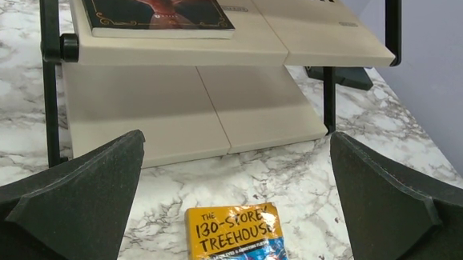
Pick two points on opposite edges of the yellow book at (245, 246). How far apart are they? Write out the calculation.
True span: about 13.1 cm
Opposite edges: (189, 250), (283, 244)
Span in the image = sqrt((283 - 189)^2 + (250 - 244)^2) = 94 px
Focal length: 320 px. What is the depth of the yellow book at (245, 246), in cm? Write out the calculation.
Distance from the camera = focal length * true span / span in the image = 320 * 13.1 / 94 = 44.6 cm
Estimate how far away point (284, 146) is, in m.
0.61
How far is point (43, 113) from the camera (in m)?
0.46
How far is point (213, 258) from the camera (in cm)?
39.4
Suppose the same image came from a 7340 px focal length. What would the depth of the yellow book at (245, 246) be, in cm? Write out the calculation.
Distance from the camera = focal length * true span / span in the image = 7340 * 13.1 / 94 = 1022.9 cm
